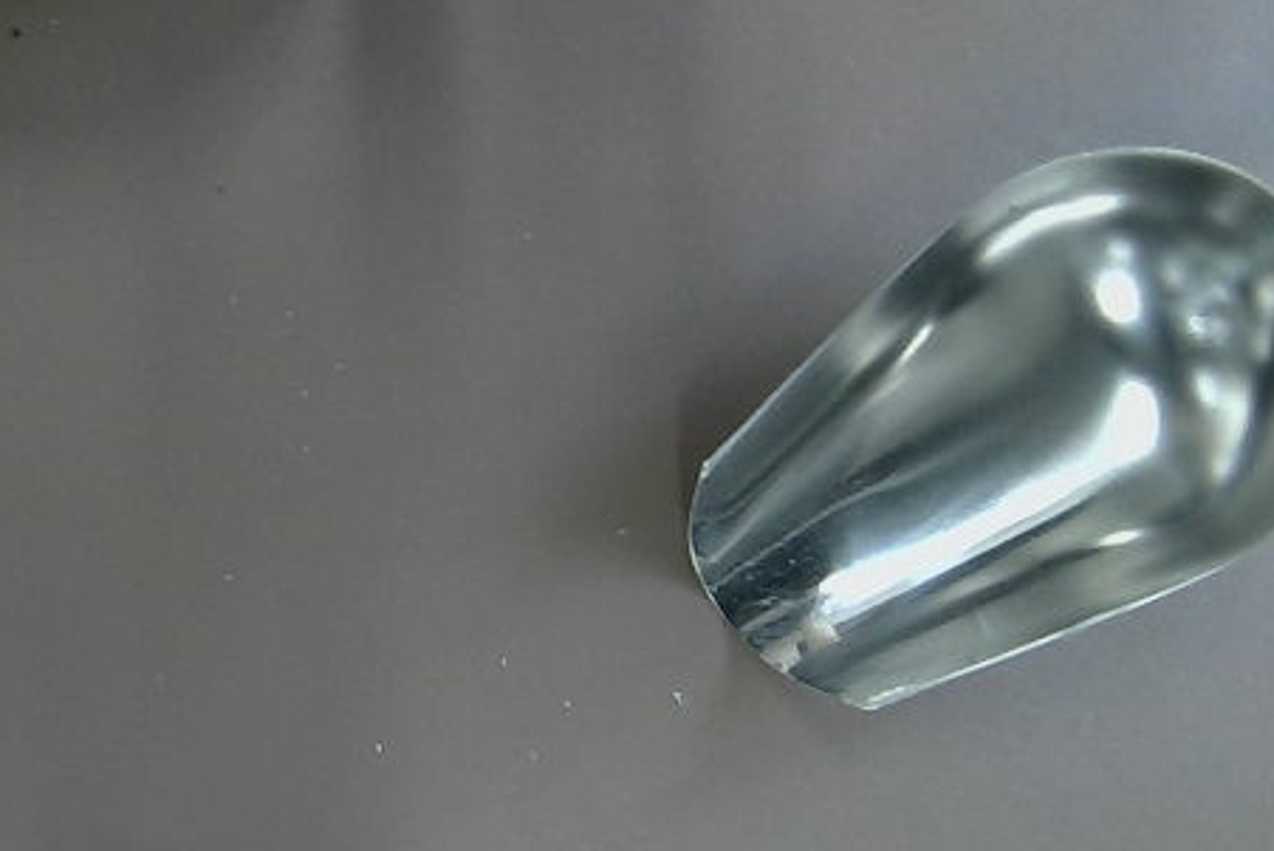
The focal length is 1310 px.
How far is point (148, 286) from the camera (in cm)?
32.7
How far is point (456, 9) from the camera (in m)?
0.328
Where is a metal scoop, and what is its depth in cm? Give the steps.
Location: (1091, 394)
Edge pixels: (972, 210), (1131, 606)
Size in pixels = sqrt((1131 - 972)^2 + (606 - 210)^2) = 427 px
Real size: about 9.9 cm
Distance = focal length * real size / size in pixels = 1310 * 9.9 / 427 = 30.4 cm
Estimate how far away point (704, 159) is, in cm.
32.6
